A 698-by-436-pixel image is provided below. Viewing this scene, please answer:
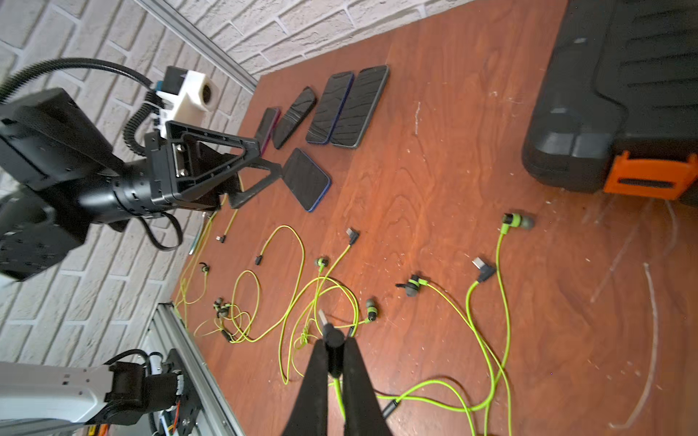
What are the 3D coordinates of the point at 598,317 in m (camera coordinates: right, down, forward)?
(0.204, 0.075, 0.190)

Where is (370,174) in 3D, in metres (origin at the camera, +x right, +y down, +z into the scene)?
(0.053, -0.058, 0.380)

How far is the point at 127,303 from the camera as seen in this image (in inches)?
26.87

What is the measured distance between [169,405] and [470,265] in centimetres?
62.8

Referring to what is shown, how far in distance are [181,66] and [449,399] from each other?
2.946ft

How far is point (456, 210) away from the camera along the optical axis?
0.282 m

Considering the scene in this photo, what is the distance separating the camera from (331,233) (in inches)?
15.60

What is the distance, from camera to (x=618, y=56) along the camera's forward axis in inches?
6.59

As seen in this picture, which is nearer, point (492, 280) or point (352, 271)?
point (492, 280)

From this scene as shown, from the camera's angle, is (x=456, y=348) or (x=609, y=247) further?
(x=456, y=348)

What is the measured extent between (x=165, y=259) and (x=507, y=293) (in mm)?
837

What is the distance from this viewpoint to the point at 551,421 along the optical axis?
19.1cm

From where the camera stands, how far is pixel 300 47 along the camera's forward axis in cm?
60.1

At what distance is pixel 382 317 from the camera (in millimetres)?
301

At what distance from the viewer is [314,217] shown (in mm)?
434

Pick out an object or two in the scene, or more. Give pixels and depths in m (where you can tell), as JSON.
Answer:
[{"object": "orange latch", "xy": [649, 178]}, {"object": "table", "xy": [453, 188], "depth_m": 0.292}]

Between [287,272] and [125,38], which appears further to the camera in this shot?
[125,38]

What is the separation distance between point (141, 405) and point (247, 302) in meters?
0.255
